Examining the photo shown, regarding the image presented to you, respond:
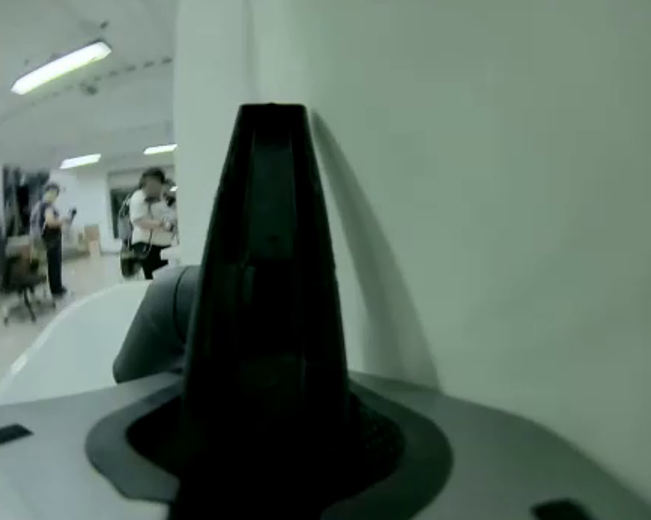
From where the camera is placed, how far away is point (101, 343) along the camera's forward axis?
648 mm

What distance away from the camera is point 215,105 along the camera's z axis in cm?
34.5

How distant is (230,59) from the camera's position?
1.082ft

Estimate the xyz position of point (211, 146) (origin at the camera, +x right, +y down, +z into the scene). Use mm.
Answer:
(-206, -217, 359)

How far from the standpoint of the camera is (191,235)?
1.271 feet

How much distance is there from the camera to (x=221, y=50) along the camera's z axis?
0.321 m

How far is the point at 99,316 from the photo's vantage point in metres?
0.681

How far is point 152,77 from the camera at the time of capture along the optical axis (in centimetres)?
165.4

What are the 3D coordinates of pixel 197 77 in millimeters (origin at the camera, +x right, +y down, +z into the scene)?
(-234, -369, 325)

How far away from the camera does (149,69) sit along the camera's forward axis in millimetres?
1610

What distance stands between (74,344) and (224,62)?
44.35 inches
